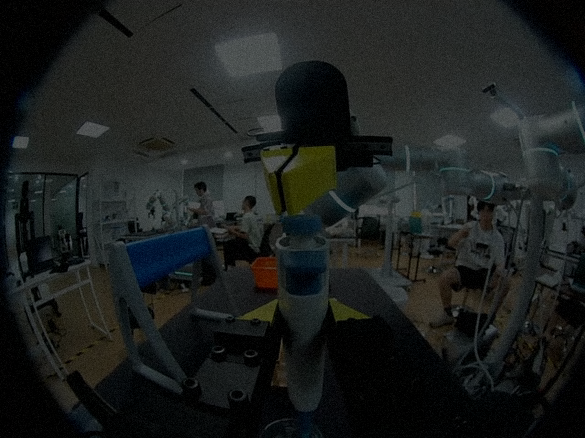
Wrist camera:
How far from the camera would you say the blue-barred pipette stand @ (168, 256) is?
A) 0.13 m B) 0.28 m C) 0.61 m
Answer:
B
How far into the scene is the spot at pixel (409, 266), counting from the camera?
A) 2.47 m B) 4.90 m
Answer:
A
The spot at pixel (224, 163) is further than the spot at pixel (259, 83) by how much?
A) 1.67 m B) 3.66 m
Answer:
B
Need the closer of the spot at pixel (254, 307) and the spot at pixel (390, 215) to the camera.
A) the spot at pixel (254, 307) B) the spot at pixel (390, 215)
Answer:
A
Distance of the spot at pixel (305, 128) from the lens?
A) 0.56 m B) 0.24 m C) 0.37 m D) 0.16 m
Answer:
D
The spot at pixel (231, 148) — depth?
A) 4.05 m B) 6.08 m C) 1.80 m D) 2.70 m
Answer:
A
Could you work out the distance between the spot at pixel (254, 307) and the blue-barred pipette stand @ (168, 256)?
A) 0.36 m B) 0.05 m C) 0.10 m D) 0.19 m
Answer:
A
